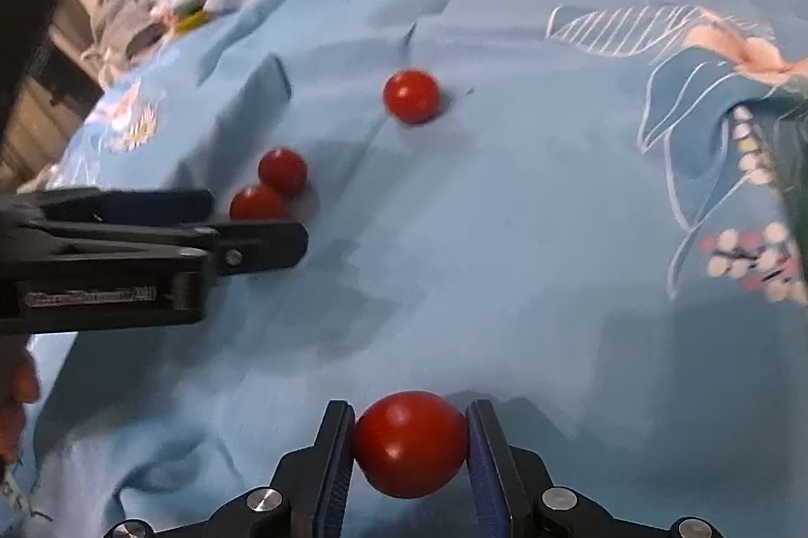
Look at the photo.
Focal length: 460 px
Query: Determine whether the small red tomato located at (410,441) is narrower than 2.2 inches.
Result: Yes
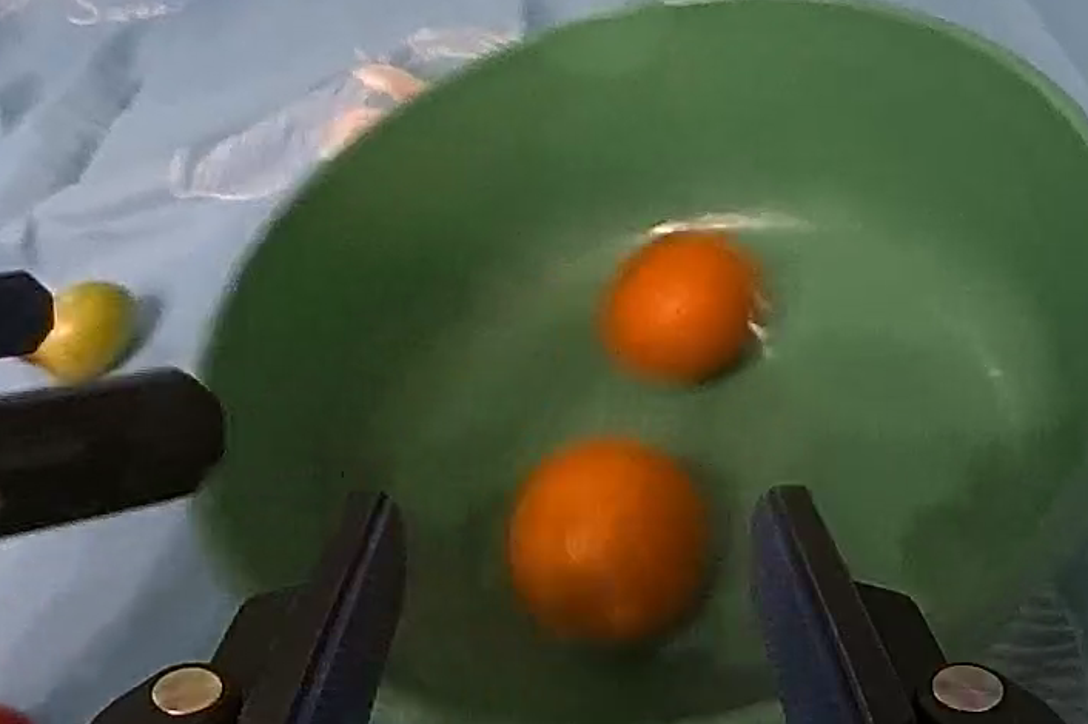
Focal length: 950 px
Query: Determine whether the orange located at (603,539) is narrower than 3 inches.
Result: Yes
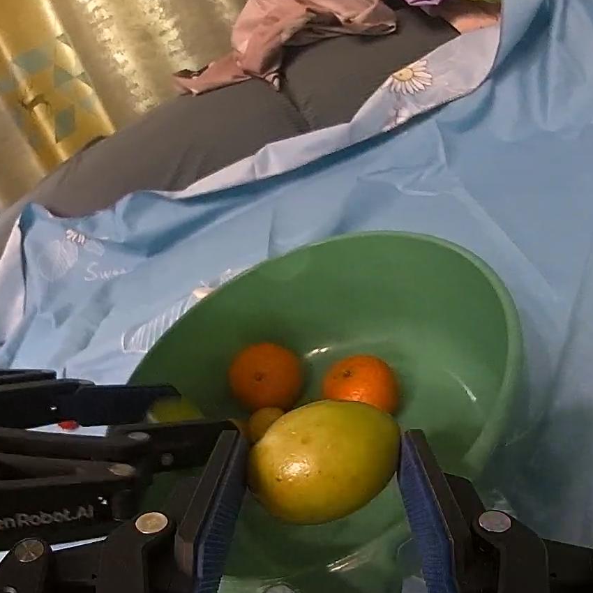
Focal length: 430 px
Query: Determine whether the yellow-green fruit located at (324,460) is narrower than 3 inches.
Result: Yes
